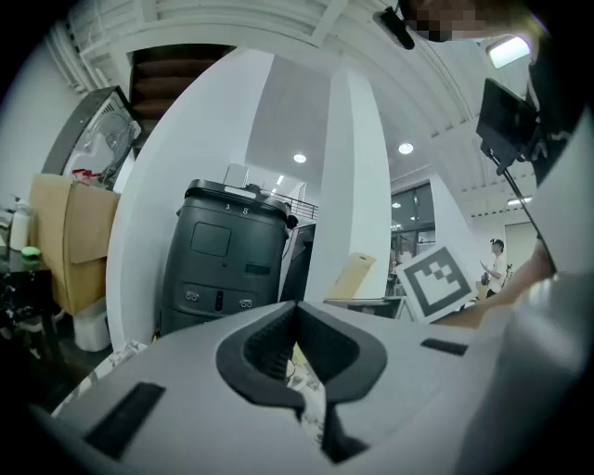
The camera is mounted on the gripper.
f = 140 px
> With the sleeve at pixel (x=352, y=276) as zero, what's the depth of the point at (x=328, y=131) in mm? Leave out the unit.
486
> What's the camera's distance to the dark grey bin-like machine at pixel (x=227, y=261) in mm? Leave out the unit.
538
> Order the point at (x=317, y=160) and the point at (x=186, y=178) by distance to the camera: which is closest?
point at (x=186, y=178)
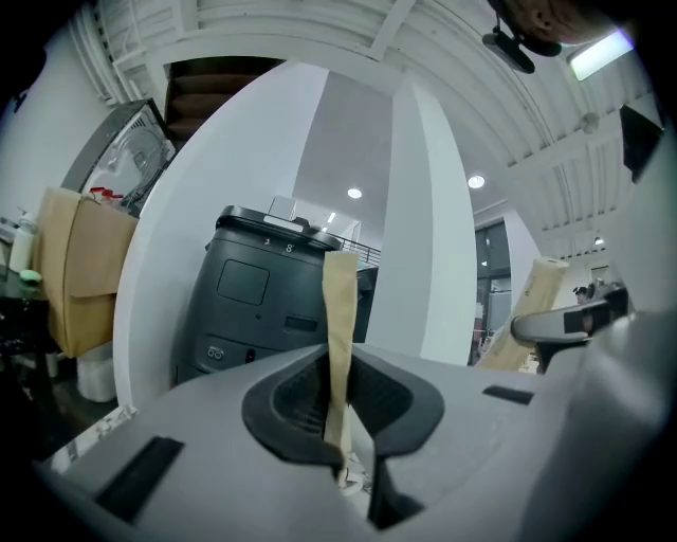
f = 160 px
> With the paper-sleeved toothbrush at pixel (x=341, y=312) as zero, what's the depth of the point at (x=217, y=214) in mm? Leave out the unit.
582
> What's the camera's distance to the point at (x=351, y=157) in mm? Leave out the unit.
3801
> Order the point at (x=307, y=232) and the point at (x=344, y=217) by distance to the camera: which is closest?
point at (x=307, y=232)
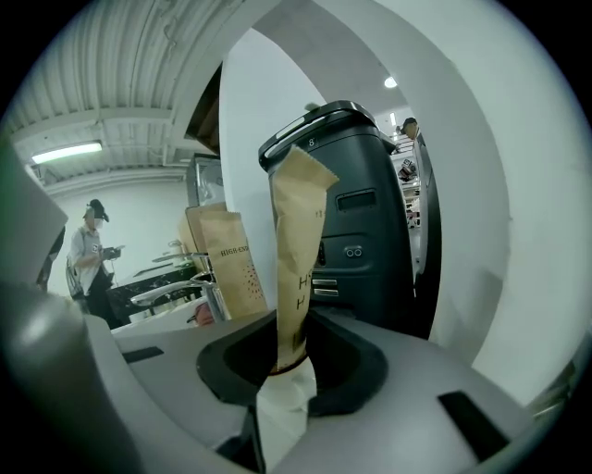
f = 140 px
> With the paper-wrapped toothbrush at pixel (x=299, y=249) as zero, what's the depth of the point at (x=221, y=140) in mm? Leave out the unit.
575
> What's the camera's distance to the point at (x=353, y=230) in mm? Leave out the unit.
414
> Order the point at (x=217, y=185) and the point at (x=259, y=213) by distance to the camera: which is closest?
point at (x=259, y=213)
